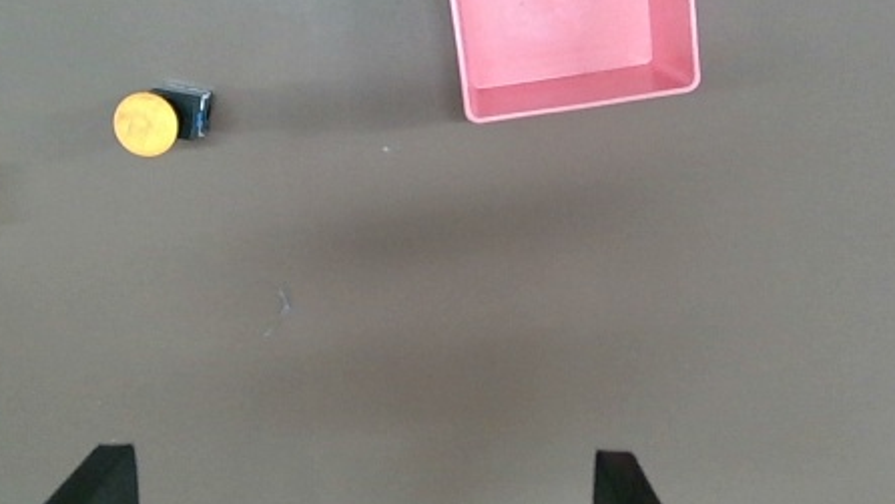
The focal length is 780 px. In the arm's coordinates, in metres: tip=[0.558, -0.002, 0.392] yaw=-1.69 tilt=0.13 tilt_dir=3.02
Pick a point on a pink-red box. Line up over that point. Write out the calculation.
Pink-red box: at (568, 13)
Where the gripper would land: (403, 135)
Gap right in the picture ≈ 0.114 m
Gap up in the picture ≈ 0.084 m
Picture right, in the arm's axes = (cos(yaw), sin(yaw)) = (cos(-1.69), sin(-1.69)) = (-0.119, -0.993)
Picture up, in the arm's axes = (-sin(yaw), cos(yaw)) = (0.993, -0.119)
Move = gap right · picture right + gap up · picture up = 0.114 · (-0.119, -0.993) + 0.084 · (0.993, -0.119) = (0.070, -0.123) m
Target = tip + move = (0.558, -0.002) + (0.070, -0.123) = (0.628, -0.125) m
Distance to move = √(0.070² + (-0.123)²) = 0.142 m
Lined up to begin with (within 0.02 m)? 0.142 ≥ 0.02, so no
